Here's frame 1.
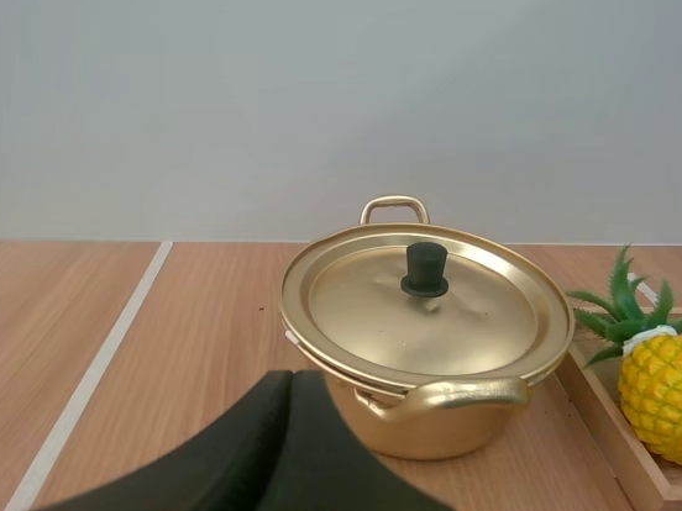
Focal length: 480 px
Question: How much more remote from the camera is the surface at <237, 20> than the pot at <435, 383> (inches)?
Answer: 7.7

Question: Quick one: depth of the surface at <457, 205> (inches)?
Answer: 18.9

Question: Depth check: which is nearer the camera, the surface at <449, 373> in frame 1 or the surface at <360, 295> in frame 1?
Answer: surface at <449, 373> in frame 1

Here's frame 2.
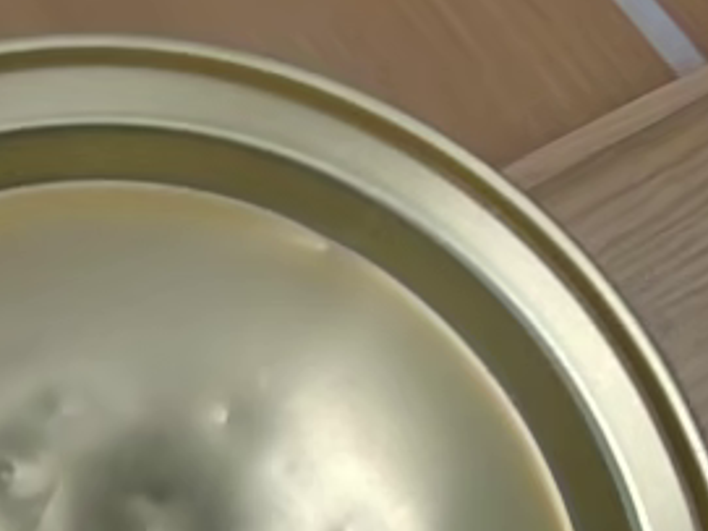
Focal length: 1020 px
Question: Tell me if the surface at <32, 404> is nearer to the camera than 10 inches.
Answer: Yes.

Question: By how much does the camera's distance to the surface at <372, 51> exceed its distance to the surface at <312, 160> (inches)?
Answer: 6.2

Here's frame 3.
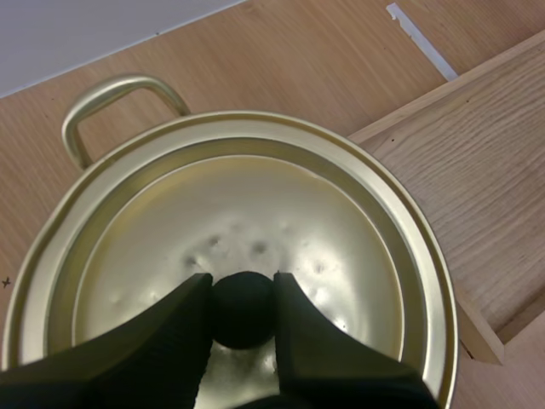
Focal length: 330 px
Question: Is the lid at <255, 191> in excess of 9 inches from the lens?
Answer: No.

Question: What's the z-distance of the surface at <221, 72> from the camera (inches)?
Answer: 9.7

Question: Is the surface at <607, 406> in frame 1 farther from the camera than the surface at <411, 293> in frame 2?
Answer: Yes.

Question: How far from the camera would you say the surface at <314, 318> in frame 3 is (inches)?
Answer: 3.3

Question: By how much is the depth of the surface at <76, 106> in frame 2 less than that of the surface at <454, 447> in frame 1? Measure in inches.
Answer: 3.9

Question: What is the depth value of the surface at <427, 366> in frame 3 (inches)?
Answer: 5.2

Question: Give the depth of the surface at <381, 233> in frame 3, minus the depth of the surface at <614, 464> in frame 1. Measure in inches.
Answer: -4.3

